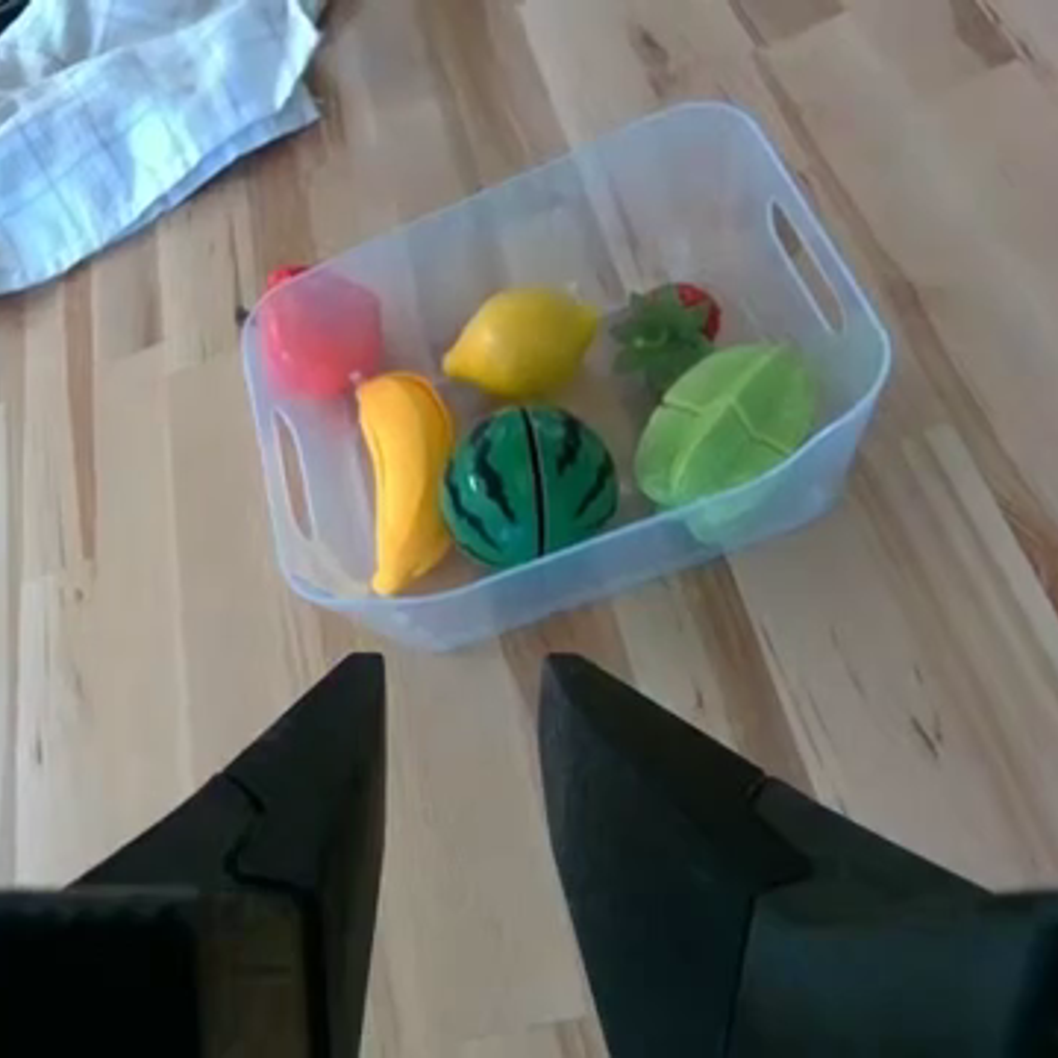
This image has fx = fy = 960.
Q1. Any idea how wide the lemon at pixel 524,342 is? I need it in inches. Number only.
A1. 1.8

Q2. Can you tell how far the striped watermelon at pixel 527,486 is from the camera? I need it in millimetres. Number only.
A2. 327

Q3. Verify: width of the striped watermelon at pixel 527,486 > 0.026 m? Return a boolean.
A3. True

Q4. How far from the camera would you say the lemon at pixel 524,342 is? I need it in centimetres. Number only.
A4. 35.8

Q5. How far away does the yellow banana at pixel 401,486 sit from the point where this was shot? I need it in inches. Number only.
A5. 13.8

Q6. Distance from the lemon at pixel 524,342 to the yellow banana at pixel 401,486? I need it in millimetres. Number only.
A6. 72

